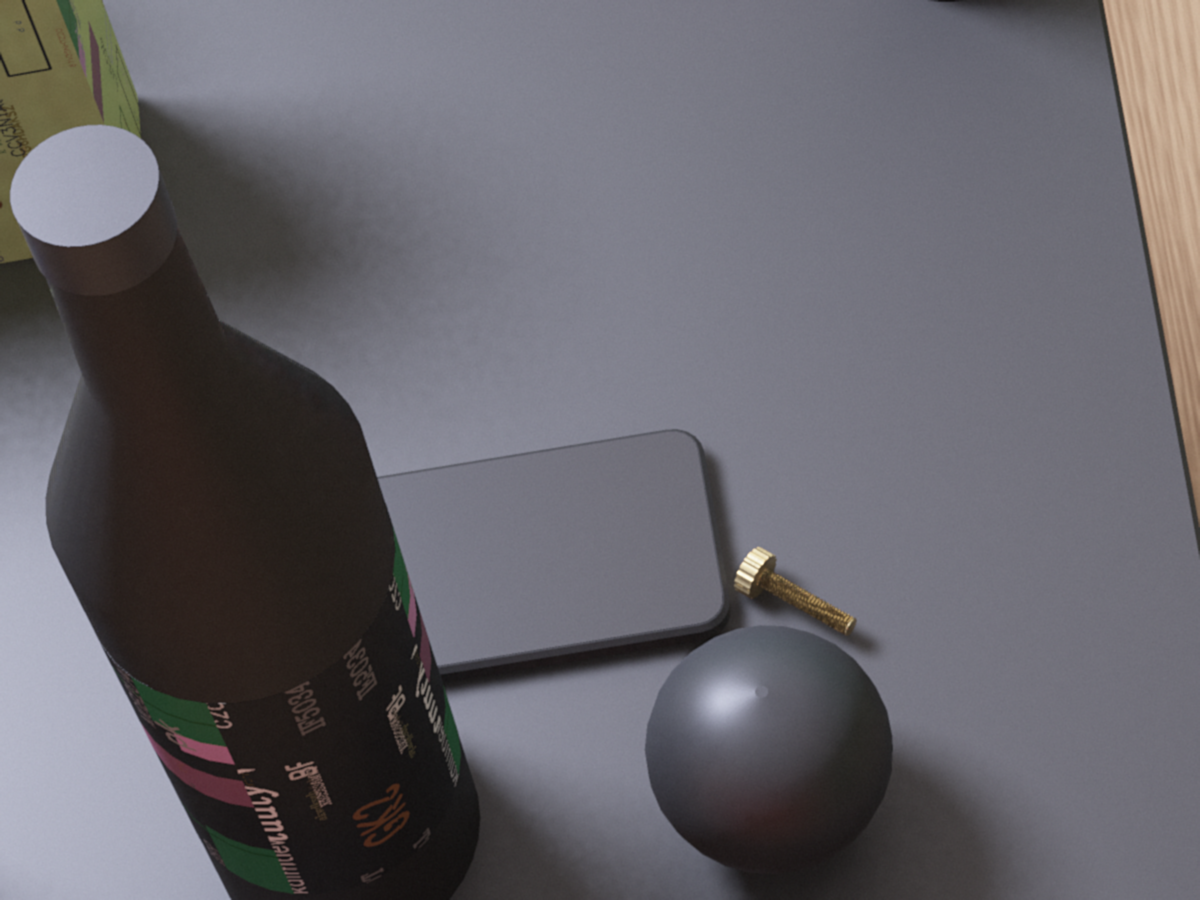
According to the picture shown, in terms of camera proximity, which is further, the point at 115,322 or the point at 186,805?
the point at 186,805

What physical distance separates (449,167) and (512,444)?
10.9 cm

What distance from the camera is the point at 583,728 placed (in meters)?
0.87

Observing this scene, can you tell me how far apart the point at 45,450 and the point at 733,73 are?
0.825 feet

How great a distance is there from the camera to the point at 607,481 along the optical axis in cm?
90.2

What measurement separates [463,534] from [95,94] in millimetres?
175

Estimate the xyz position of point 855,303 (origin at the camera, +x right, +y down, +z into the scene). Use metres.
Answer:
(0.078, -0.045, 0.936)

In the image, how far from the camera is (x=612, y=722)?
869 mm

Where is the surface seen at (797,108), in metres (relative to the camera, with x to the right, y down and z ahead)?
(0.063, -0.110, 0.979)

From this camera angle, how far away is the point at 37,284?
0.97 m

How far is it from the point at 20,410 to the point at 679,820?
269 mm

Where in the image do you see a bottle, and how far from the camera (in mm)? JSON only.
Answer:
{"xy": [238, 560], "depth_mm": 674}

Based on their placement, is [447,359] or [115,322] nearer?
[115,322]

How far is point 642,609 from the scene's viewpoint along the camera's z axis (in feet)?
2.88

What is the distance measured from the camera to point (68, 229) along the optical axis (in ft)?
1.97

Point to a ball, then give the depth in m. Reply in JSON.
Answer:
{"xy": [769, 749], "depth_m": 0.789}

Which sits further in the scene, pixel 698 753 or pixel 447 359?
pixel 447 359

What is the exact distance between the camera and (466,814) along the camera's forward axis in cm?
83.5

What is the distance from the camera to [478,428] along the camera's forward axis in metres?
0.93
